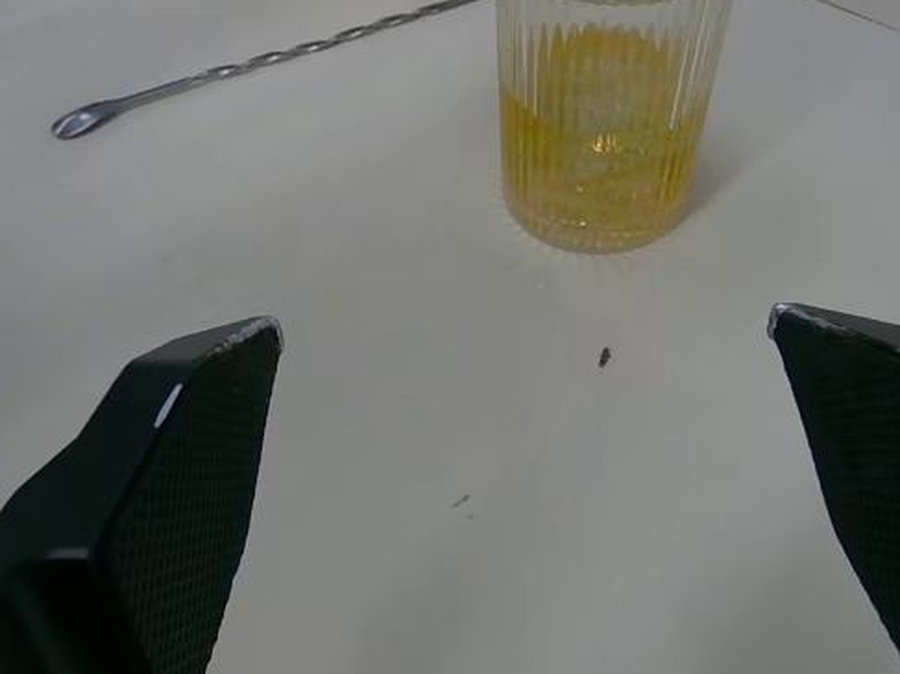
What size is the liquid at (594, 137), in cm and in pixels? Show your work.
True size ≈ 6.2 cm
Edge pixels: (503, 137), (697, 137)
Size in the image = 697 − 503 = 194 px
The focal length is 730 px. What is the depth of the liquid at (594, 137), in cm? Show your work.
Distance = focal length × true size ÷ size in the image = 730 × 6.2 ÷ 194 = 23.3 cm
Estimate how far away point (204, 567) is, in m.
0.074
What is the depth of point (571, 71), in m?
0.203
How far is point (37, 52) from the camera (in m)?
0.359
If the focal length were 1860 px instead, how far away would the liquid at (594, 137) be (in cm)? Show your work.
Distance = focal length × true size ÷ size in the image = 1860 × 6.2 ÷ 194 = 59.4 cm
